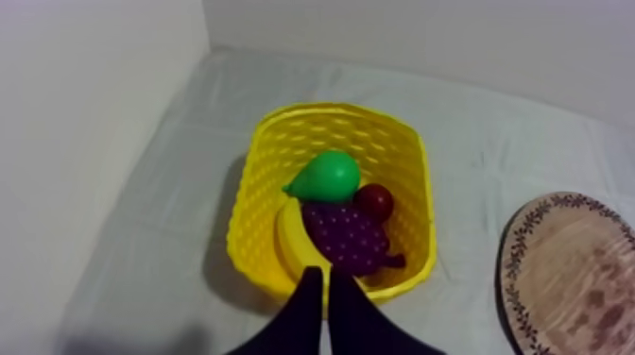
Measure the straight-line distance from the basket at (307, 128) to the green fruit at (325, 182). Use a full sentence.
The distance of the basket at (307, 128) from the green fruit at (325, 182) is about 0.069 m.
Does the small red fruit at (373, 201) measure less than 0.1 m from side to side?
Yes
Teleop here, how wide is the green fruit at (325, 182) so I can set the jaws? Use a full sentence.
The physical width of the green fruit at (325, 182) comes out to 0.071 m.
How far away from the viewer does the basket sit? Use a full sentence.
The range from the camera to the basket is 0.442 m.
